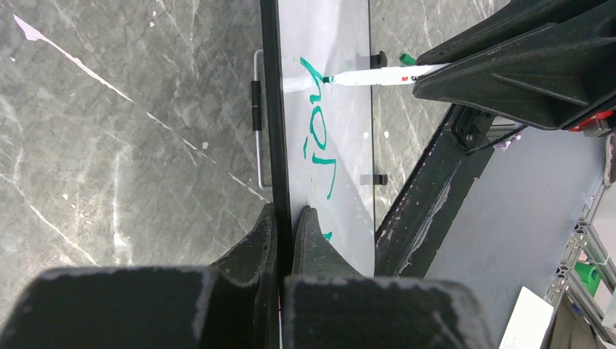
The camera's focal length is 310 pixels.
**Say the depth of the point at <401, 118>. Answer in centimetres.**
44.6

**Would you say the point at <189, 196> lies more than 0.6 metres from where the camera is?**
No

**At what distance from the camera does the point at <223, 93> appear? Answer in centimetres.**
32.6

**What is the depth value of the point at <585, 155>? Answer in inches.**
28.5

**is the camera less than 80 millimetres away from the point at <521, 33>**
No

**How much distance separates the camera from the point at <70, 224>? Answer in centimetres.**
27.4

